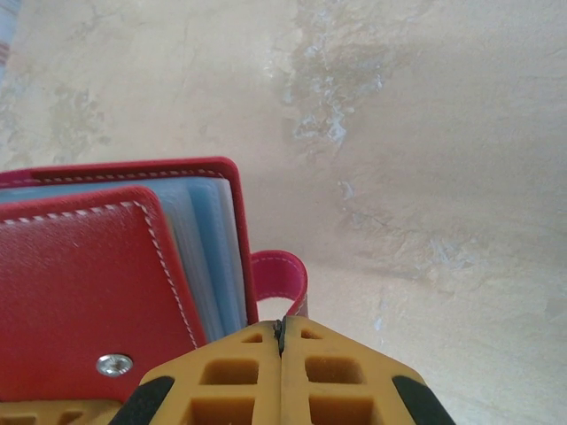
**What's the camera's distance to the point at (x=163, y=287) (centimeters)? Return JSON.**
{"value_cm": 8.4}

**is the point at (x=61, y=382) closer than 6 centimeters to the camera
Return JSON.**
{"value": false}

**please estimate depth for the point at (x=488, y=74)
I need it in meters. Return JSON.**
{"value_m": 0.209}

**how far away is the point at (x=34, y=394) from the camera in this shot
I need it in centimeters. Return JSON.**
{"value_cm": 10.4}

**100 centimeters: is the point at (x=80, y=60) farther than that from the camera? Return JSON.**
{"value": false}

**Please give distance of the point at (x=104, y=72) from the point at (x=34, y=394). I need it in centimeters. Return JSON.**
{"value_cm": 38.4}

